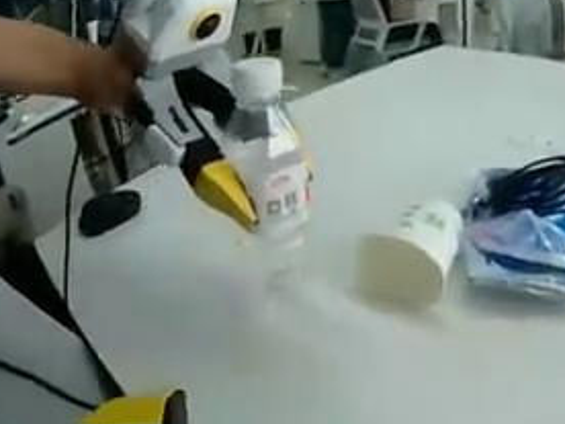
Relative to the camera, point x=201, y=363 sits at a depth of thirty-three centimetres.
As the crow flies, point x=441, y=13 to the blue packet at x=537, y=244 is three hundred sixty-three centimetres.
Relative to the camera, the blue packet at x=537, y=244 sits at a depth of thirty-one centimetres.
In the comparison between point x=441, y=13 and the paper cup at x=410, y=250, the closer to the camera is the paper cup at x=410, y=250.
Point x=328, y=121 sits seventy-three centimetres from the camera.
